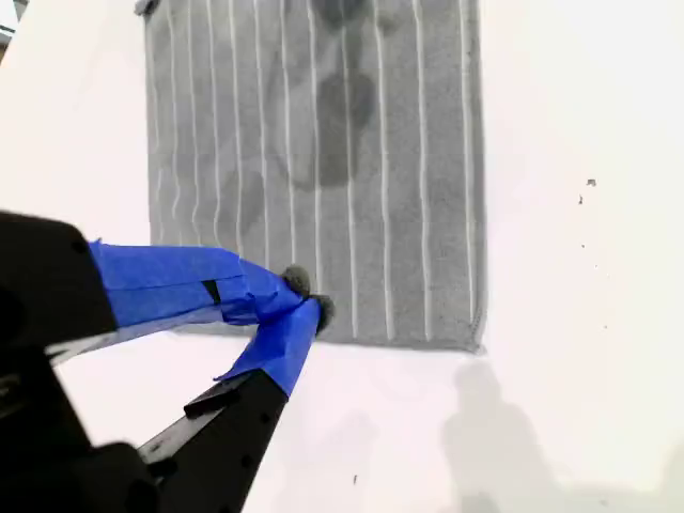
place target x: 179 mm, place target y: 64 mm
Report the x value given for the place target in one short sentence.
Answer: The place target's x value is 179 mm.
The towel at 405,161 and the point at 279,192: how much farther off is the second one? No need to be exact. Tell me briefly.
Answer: Approximately 0.07 m.
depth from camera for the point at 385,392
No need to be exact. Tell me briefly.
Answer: Roughly 0.27 m.
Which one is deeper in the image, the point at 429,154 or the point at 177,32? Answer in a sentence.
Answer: The point at 177,32 is the farther one.
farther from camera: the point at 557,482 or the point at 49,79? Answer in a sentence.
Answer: The point at 49,79 is further away.
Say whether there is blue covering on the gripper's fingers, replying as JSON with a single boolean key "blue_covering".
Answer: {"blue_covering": true}
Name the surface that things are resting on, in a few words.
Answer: A plain white surface
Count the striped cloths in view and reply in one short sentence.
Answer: There is one striped cloth.
